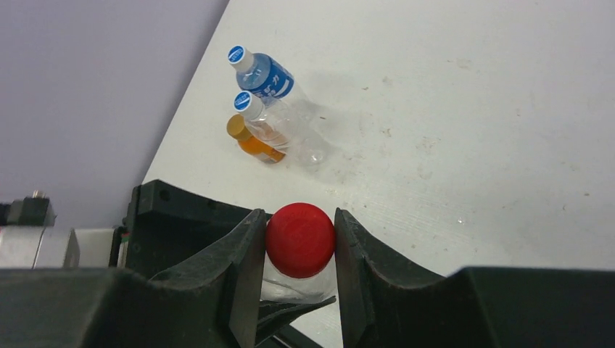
Direction to move the gripper sideways, toward the blue-labelled bottle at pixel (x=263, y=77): left.
To line up with the gripper, the blue-and-white bottle cap at pixel (x=240, y=56) must be moved to the right in this image.
Relative to the gripper's fingertips, the more distant of the red cap at pixel (x=299, y=235) and the gold cap at pixel (x=233, y=125) is the gold cap.
Pushing the red cap at pixel (x=299, y=235) to the blue-and-white bottle cap at pixel (x=240, y=56) moves it, in depth from the camera, farther
Judged by distance to the camera, the red cap at pixel (x=299, y=235) versus the blue-labelled bottle is closer.
The vertical direction in the picture that takes the gold cap at pixel (x=233, y=125) to the blue-and-white bottle cap at pixel (x=240, y=56) is up.
In this shot, the vertical image direction of the red cap at pixel (x=299, y=235) with respect to the blue-labelled bottle is down.
